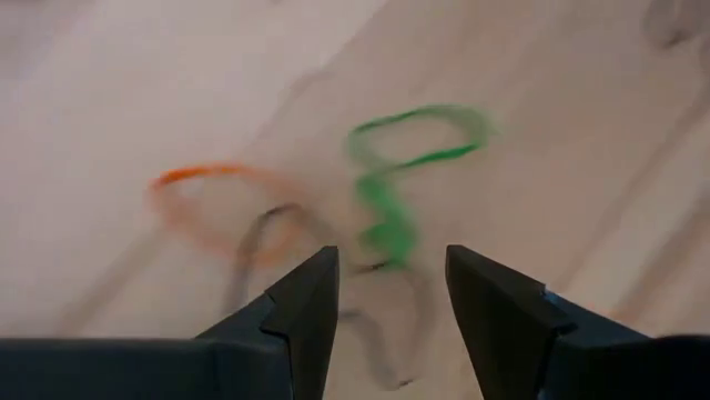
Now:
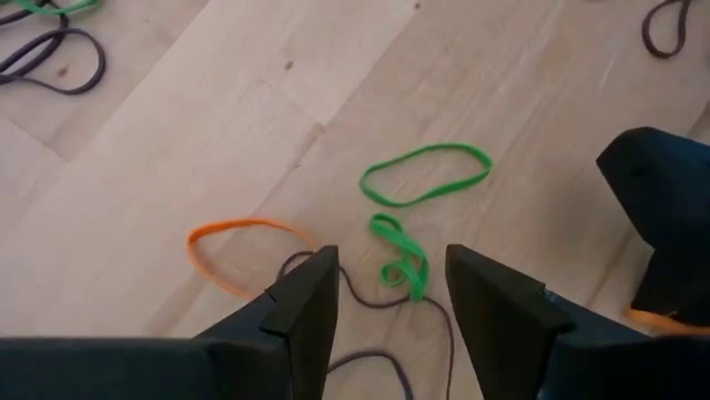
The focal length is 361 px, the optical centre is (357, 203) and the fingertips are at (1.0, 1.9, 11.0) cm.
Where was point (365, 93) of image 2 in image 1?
[364, 41]
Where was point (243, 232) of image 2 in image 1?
[218, 180]
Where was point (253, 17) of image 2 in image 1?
out of view
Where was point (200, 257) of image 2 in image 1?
[168, 204]
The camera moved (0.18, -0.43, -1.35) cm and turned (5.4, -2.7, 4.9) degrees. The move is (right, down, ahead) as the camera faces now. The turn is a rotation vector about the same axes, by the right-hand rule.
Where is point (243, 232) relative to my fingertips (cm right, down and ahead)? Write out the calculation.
In image 1: (218, 180)
Lens distortion: small
With the camera's turn undone = (218, 180) rotated by (-5.4, 2.7, -4.9) degrees = (237, 225)
Disparity in y = 225 − 232 = -7 px, too small to triangulate
Estimated depth ≈ 19.5 cm
Right of the camera = (x − centre x) × depth ÷ focal length = (243 − 357) × 19.5 ÷ 361 = -6.2 cm
Down from the camera = (y − centre y) × depth ÷ focal length = (232 − 203) × 19.5 ÷ 361 = 1.6 cm
Offset = (right, down, depth) − fingertips = (-6.2, 1.6, 19.5) − (1.0, 1.9, 11.0) = (-7.2, -0.3, 8.5) cm
Would closing now pinch that exact spot? no
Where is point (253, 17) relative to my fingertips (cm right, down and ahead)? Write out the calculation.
In image 1: out of view, so can't triangulate
Estimated depth ≈ 20.1 cm
Right of the camera ≈ -5.9 cm
Down from the camera ≈ -10.5 cm
Offset = (right, down, depth) − fingertips = (-5.9, -10.5, 20.1) − (1.0, 1.9, 11.0) = (-6.9, -12.4, 9.1) cm
Would closing now pinch that exact spot? no
